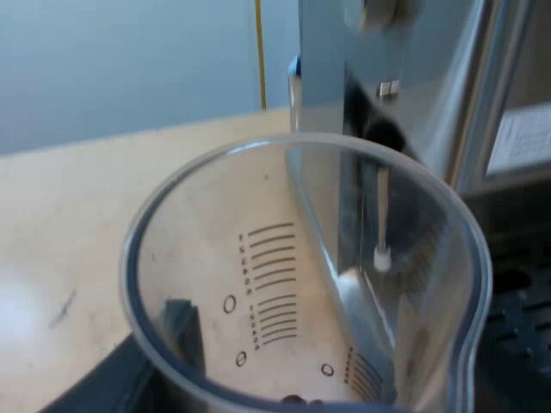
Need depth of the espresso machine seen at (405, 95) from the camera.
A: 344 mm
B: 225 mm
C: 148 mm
B
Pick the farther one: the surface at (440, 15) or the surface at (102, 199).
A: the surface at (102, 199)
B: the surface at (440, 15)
A
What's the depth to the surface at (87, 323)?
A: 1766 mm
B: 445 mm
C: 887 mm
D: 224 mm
B
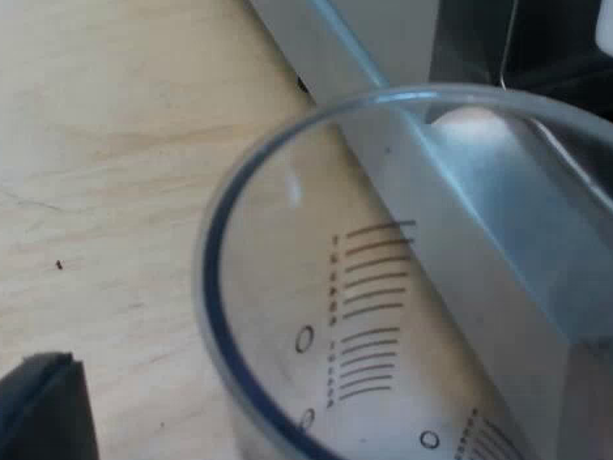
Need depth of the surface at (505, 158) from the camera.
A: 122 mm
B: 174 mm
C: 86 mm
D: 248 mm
B
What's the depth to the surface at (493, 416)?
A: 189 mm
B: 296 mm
A
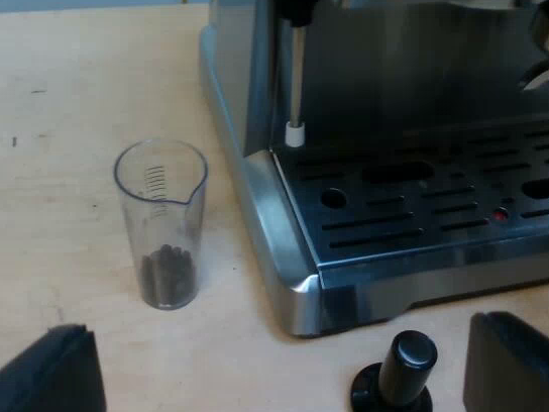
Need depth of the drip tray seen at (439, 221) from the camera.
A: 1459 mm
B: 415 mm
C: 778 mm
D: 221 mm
B
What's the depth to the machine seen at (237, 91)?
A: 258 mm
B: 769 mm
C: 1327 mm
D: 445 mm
D
